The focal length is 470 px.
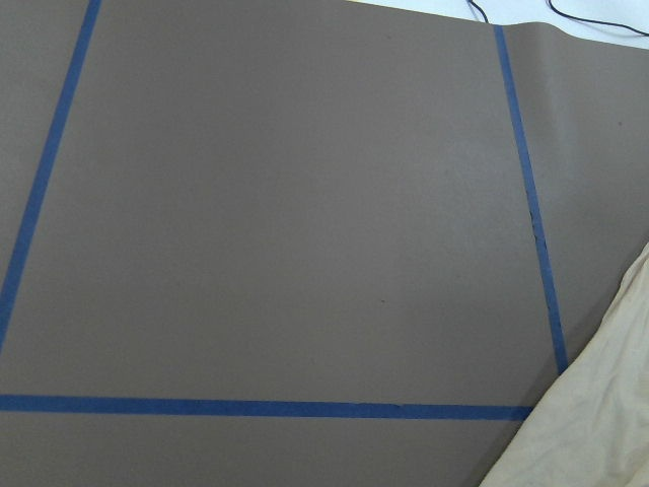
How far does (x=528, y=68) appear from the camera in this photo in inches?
19.30

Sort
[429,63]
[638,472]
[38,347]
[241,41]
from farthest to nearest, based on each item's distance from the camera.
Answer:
[429,63] → [241,41] → [638,472] → [38,347]

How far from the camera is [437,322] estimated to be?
360 mm

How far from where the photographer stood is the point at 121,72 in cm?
40.1

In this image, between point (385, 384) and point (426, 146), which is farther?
point (426, 146)

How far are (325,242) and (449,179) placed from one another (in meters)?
0.13

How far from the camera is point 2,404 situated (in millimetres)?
289

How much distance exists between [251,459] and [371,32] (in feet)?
1.31

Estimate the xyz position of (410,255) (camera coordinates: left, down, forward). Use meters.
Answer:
(-0.068, 0.007, 0.379)

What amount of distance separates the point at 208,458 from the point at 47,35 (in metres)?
0.37

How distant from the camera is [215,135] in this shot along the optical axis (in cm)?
39.2

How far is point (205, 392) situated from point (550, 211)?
0.33m

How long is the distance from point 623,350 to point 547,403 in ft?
0.29

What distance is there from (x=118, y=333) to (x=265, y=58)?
10.73 inches

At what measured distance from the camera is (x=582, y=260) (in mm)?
406

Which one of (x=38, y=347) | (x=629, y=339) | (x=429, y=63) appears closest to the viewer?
(x=38, y=347)

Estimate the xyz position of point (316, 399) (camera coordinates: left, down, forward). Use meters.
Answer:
(0.006, 0.104, 0.322)

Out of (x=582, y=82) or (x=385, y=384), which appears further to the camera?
(x=582, y=82)

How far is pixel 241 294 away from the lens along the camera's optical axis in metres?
0.34

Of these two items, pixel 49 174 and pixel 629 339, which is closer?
pixel 49 174

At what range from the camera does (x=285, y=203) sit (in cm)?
37.8

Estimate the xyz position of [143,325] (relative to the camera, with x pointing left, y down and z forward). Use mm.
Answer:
(124, 54, 322)

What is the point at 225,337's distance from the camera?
0.33 metres
